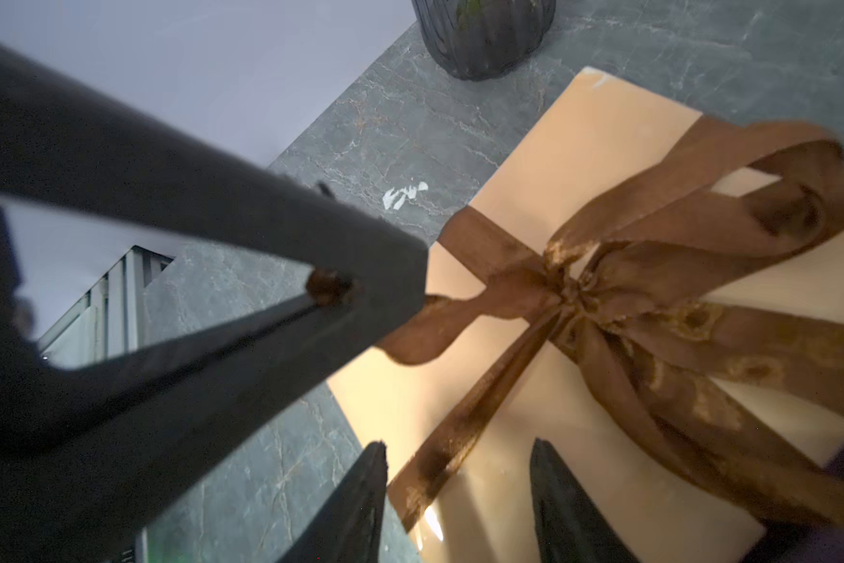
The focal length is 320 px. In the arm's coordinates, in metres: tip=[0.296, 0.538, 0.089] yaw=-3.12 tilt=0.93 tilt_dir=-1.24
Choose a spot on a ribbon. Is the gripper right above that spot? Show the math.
Ribbon: at (441, 447)
Where the gripper would land: (465, 461)
Offset right in the picture: about -0.008 m
Offset up in the picture: about 0.003 m
Picture right, in the arm's axes = (cos(yaw), sin(yaw)) = (cos(-3.12), sin(-3.12)) = (-1.000, -0.022)
Picture up, in the arm's axes = (-sin(yaw), cos(yaw)) = (0.022, -1.000)
Move = offset right * picture right + offset up * picture up = -0.008 * (-1.000, -0.022) + 0.003 * (0.022, -1.000) = (0.008, -0.003) m
Target = tip + move = (0.296, 0.538) + (0.008, -0.003) = (0.304, 0.535) m
Length of the move = sqrt(0.008^2 + (-0.003)^2) = 0.009 m
Lined up (within 0.02 m)? 0.009 < 0.02, so yes
